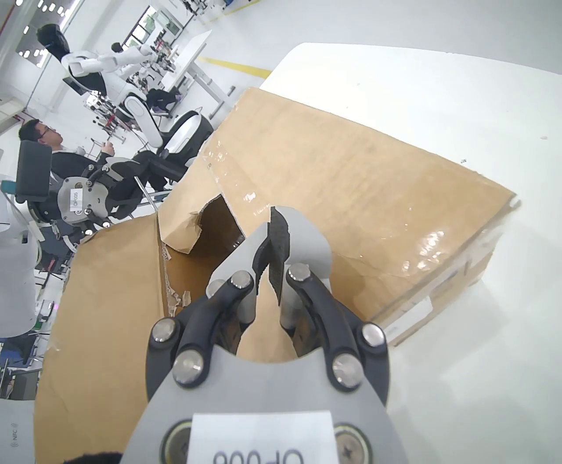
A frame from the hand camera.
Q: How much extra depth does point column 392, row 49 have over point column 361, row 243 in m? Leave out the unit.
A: 0.226
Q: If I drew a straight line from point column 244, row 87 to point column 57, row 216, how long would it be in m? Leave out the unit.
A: 2.499
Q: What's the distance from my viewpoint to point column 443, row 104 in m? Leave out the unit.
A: 0.259
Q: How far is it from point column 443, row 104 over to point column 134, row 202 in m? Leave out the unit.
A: 1.996
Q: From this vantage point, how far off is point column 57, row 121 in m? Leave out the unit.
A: 4.663
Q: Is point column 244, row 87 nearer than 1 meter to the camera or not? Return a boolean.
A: False
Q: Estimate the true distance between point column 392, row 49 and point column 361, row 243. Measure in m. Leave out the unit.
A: 0.436
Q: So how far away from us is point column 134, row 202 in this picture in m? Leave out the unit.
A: 1.728
